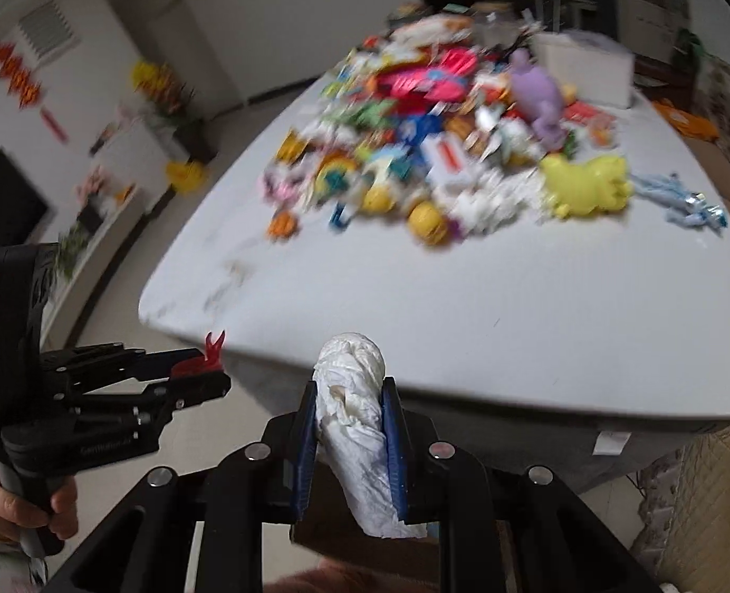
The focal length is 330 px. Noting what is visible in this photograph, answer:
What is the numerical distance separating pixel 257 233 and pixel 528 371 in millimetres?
328

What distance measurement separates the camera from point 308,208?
0.374 meters

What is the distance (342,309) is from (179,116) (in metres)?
2.967

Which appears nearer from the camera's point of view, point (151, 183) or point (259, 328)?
point (259, 328)

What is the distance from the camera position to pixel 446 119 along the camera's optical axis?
0.293 m

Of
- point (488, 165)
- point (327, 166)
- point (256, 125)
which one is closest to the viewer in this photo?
point (488, 165)

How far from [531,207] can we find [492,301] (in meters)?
0.108

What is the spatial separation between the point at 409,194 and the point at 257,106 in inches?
157.91

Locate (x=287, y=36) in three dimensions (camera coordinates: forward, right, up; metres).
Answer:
(2.629, -0.801, 2.862)

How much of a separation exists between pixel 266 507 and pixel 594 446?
1.140 ft

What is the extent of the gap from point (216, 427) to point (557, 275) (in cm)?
119.9

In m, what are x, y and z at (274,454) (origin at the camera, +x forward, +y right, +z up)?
(0.074, -0.023, -0.040)

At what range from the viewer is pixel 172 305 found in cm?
35.7

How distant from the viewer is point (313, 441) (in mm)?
90

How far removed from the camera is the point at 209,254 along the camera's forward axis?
39.0 cm

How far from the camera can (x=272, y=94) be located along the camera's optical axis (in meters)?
3.340

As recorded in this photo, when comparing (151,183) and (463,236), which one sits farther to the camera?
(151,183)

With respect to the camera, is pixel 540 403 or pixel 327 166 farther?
pixel 327 166

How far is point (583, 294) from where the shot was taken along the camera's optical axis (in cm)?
21.6

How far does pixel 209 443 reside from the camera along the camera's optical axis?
102.0cm

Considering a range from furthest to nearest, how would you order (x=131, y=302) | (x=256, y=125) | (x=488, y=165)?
(x=256, y=125)
(x=131, y=302)
(x=488, y=165)

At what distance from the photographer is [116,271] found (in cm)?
209.4

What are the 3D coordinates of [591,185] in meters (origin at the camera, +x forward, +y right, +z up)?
(0.225, 0.202, 0.101)
